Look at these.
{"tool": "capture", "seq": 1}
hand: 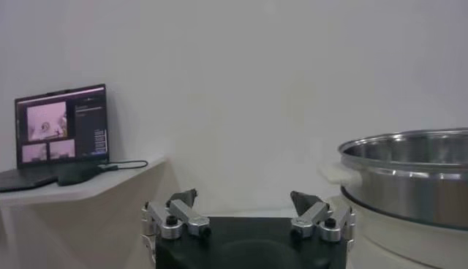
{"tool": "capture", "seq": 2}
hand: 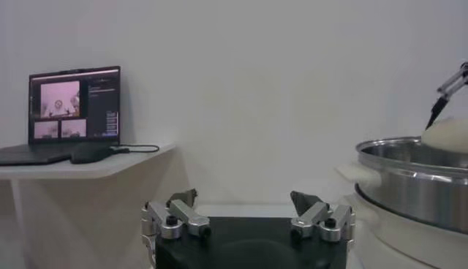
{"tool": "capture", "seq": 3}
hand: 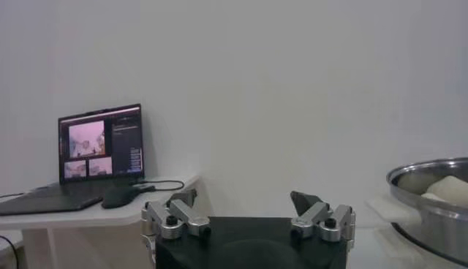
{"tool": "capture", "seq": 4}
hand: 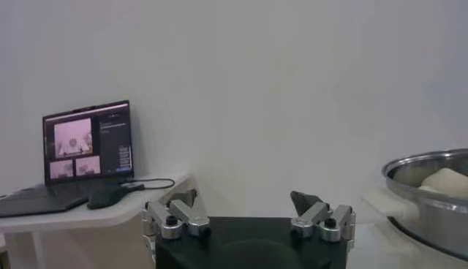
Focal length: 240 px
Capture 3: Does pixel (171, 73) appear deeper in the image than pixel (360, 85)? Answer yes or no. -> yes
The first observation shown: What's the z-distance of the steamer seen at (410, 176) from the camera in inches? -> The range from the camera to the steamer seen at (410, 176) is 11.5 inches.
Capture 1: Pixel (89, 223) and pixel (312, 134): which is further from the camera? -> Of pixel (89, 223) and pixel (312, 134), the camera is farther from pixel (89, 223).
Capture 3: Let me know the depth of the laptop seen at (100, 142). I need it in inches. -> The camera's distance to the laptop seen at (100, 142) comes out to 33.9 inches.
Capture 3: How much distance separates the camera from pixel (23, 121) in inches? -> Pixel (23, 121) is at a depth of 39.6 inches.
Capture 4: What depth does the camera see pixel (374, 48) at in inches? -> The image puts pixel (374, 48) at a depth of 25.6 inches.
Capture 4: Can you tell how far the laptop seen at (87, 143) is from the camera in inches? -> Looking through the camera, the laptop seen at (87, 143) is about 32.6 inches away.
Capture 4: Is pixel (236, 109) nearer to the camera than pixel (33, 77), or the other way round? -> Pixel (33, 77) and pixel (236, 109) differ in depth, and the closer of them is pixel (236, 109).
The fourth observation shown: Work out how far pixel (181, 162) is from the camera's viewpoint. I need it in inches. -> The distance from the camera to pixel (181, 162) is 31.4 inches.
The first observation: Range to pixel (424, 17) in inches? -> The camera's distance to pixel (424, 17) comes out to 25.2 inches.
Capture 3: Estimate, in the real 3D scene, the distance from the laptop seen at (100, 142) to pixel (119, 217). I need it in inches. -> The vector from the laptop seen at (100, 142) to pixel (119, 217) has a length of 19.0 inches.
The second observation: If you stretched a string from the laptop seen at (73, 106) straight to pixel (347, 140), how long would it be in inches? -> distance from the laptop seen at (73, 106) to pixel (347, 140) is roughly 35.5 inches
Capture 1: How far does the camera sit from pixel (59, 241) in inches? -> The distance from the camera to pixel (59, 241) is 35.9 inches.
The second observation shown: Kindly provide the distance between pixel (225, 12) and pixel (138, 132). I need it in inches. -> The distance from pixel (225, 12) to pixel (138, 132) is 19.1 inches.
